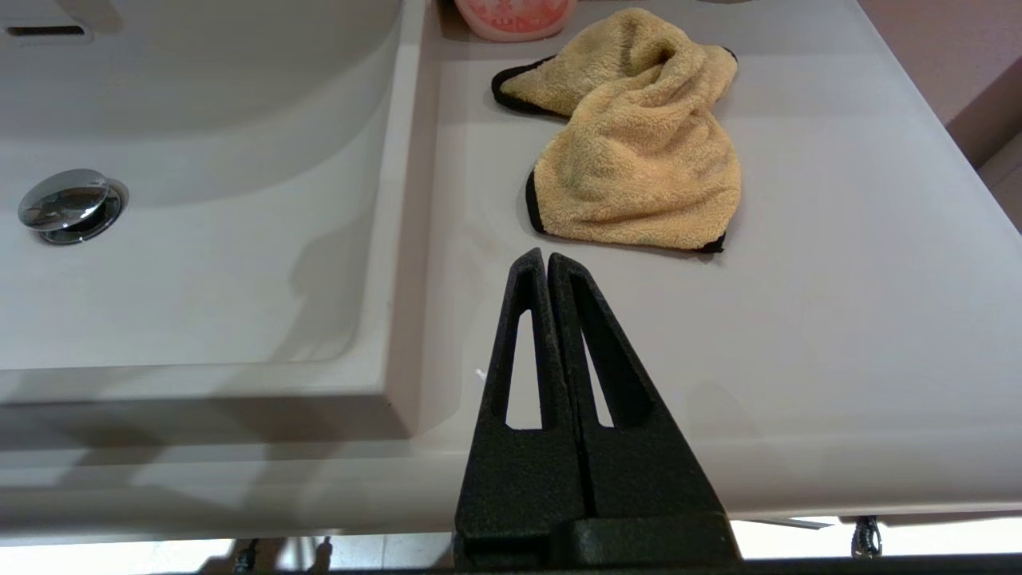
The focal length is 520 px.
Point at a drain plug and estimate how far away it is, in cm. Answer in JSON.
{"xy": [73, 204], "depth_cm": 40.8}
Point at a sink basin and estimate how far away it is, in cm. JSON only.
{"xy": [239, 105], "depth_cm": 42.8}
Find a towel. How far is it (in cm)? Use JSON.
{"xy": [636, 174], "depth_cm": 30.3}
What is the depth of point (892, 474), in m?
0.25
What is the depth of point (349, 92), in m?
0.41
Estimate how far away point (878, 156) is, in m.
0.35
